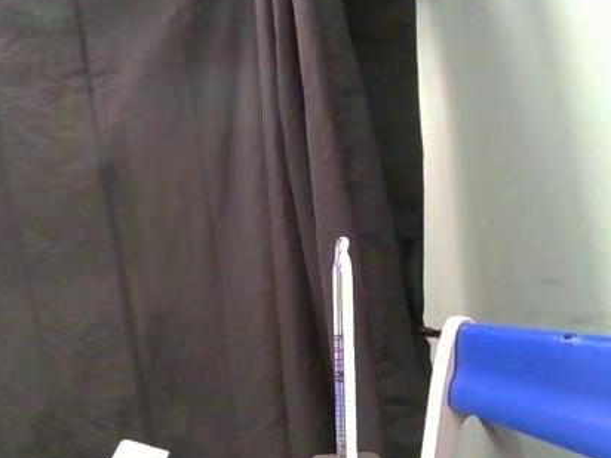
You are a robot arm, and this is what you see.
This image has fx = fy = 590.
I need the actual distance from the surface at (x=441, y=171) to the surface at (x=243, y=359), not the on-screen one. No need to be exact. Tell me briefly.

591 mm

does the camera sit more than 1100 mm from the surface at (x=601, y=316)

no

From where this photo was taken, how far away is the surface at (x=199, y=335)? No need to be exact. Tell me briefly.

1135 mm from the camera.

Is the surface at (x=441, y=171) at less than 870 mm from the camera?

no

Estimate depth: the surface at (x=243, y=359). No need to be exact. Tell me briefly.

About 1099 mm.

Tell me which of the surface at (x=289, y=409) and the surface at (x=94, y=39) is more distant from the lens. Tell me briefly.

The farther one is the surface at (x=94, y=39).

